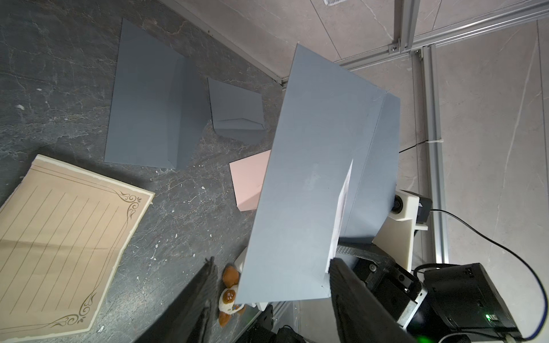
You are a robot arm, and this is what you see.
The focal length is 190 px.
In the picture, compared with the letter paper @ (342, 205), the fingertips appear lower.
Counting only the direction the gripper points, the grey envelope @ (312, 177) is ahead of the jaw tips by 4 inches.
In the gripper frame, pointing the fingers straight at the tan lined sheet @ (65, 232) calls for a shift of 11 inches left and 4 inches down.
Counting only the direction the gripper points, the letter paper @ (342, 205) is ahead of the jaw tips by 4 inches.
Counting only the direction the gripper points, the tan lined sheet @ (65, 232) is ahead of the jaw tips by 5 inches.
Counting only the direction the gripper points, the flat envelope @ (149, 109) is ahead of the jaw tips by 11 inches.
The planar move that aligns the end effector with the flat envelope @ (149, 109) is 9 inches left and 1 inch up.
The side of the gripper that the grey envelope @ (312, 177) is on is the right.
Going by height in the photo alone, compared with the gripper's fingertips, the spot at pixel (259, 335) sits lower.
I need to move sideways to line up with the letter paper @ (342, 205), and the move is 3 inches right.
